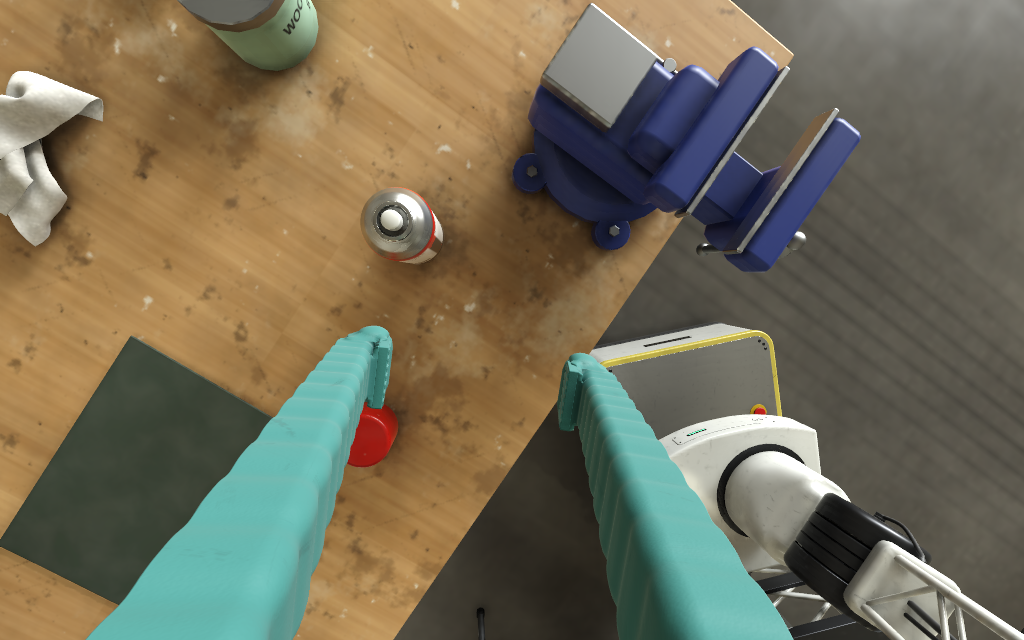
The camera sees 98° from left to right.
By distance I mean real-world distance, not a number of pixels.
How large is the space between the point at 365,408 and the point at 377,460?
6.1 centimetres

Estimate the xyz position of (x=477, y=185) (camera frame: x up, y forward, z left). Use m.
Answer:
(0.162, 0.536, 0.042)

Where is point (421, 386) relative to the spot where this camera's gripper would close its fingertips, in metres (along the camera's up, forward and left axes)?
(-0.045, 0.256, 0.089)

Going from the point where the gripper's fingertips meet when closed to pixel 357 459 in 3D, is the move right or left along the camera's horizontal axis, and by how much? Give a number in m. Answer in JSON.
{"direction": "left", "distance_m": 0.152}

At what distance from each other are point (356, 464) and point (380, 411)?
0.208 feet

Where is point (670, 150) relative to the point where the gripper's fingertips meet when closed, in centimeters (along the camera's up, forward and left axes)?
(18.8, 9.4, -16.4)

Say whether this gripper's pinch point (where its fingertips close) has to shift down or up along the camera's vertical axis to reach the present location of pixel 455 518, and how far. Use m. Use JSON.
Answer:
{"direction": "down", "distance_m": 0.220}

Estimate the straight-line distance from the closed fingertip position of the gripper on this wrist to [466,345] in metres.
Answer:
0.26

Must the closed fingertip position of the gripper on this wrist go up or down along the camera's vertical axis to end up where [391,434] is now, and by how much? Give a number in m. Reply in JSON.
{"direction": "down", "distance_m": 0.095}

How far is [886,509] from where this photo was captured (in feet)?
5.33

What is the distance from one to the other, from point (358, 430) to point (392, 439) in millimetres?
41

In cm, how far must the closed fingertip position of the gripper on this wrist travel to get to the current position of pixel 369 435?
26.3

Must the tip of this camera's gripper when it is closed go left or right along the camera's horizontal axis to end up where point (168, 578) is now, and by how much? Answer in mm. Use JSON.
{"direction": "left", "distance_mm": 30}

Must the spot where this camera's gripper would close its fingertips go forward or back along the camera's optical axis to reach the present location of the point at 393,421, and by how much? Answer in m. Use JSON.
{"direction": "forward", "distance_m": 0.239}

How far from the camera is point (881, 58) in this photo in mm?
1446

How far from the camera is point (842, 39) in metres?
1.43

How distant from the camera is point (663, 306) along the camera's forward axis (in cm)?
146.6

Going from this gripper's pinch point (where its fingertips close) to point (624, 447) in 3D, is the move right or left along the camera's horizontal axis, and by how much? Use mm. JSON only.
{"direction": "right", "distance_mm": 64}

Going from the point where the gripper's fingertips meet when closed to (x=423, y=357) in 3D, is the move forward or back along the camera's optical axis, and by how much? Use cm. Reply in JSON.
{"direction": "forward", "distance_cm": 25.2}

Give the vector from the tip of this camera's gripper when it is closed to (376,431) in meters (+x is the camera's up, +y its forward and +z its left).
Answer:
(-0.088, 0.205, 0.130)
